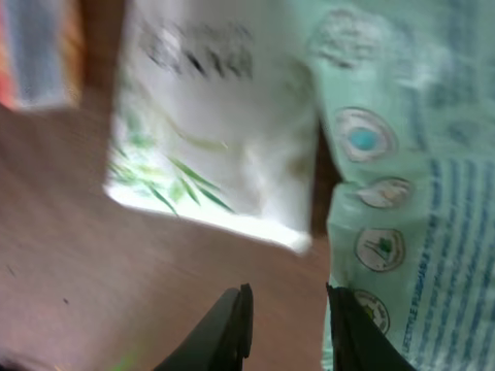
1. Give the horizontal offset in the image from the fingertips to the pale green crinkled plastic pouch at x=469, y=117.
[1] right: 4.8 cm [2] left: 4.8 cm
1
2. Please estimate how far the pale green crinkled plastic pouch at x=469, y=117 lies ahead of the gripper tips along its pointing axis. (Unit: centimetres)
1.4 cm
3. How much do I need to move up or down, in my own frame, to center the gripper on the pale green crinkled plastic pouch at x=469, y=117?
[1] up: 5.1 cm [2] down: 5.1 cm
1
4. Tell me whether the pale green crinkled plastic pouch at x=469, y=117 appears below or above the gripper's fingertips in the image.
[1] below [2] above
2
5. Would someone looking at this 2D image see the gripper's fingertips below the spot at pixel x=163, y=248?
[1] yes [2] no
1
